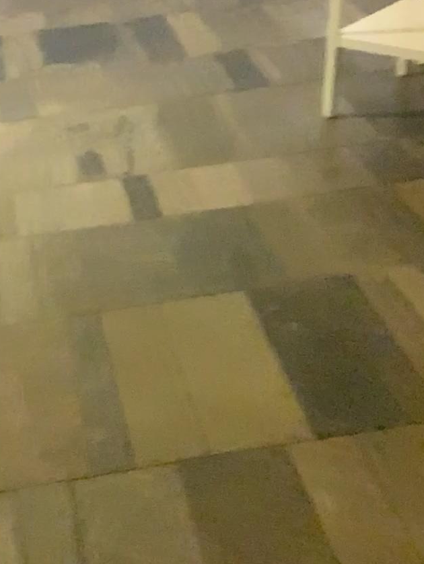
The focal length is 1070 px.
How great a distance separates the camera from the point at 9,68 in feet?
13.9

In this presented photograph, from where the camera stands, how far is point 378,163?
3325mm

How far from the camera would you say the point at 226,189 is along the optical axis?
323 centimetres

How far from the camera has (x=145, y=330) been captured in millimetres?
2588

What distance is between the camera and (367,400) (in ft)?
7.65

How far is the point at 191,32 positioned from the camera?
4.46m

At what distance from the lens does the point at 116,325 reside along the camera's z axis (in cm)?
261

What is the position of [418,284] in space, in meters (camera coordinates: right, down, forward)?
(0.51, 0.01, 2.71)

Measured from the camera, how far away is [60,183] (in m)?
3.31

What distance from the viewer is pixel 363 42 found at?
3478 mm

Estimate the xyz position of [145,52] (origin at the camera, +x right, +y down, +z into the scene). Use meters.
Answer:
(-0.26, -0.92, 4.29)

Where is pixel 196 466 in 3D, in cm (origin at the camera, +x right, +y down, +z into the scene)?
(-3, 37, 217)
